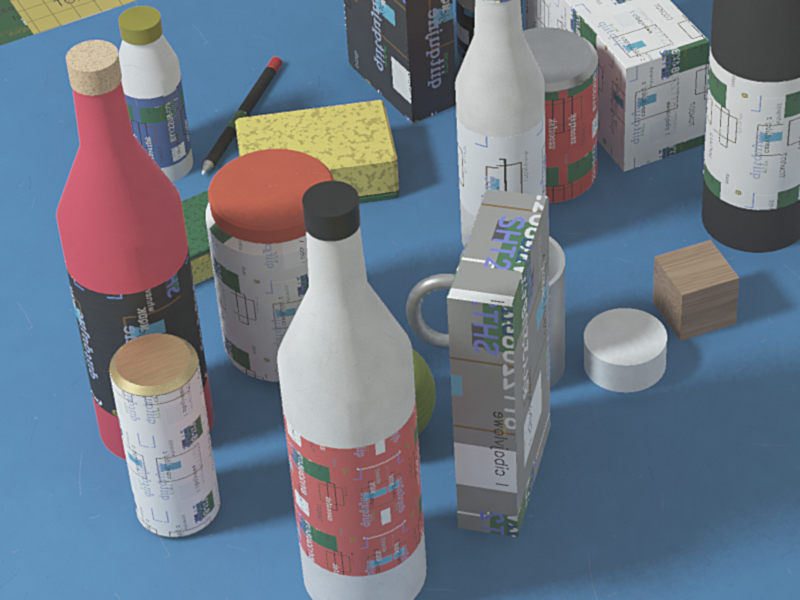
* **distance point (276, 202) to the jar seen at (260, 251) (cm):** 3
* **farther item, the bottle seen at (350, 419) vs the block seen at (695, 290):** block
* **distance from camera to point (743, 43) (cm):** 148
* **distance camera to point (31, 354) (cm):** 156
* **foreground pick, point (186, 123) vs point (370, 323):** point (370, 323)
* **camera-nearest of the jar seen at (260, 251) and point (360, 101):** jar seen at (260, 251)
